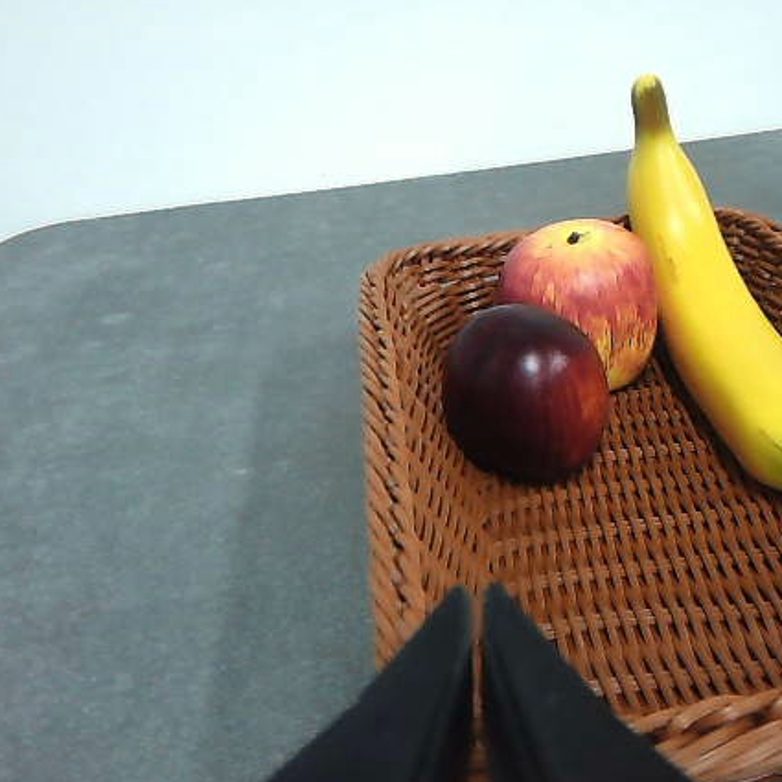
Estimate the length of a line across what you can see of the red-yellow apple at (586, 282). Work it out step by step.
Physical size ~ 7.0 cm
Edge pixels: (528, 235), (655, 338)
Size in the image = sqrt((655 - 528)**2 + (338 - 235)**2) = 164 px
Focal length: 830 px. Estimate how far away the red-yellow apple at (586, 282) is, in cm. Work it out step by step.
Depth = focal length * physical size / size in the image = 830 * 7.0 / 164 = 35.4 cm
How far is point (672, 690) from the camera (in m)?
0.24
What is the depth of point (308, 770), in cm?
7.6
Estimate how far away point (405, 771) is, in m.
0.07
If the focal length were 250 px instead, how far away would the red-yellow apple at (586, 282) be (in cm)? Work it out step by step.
Depth = focal length * physical size / size in the image = 250 * 7.0 / 164 = 10.7 cm
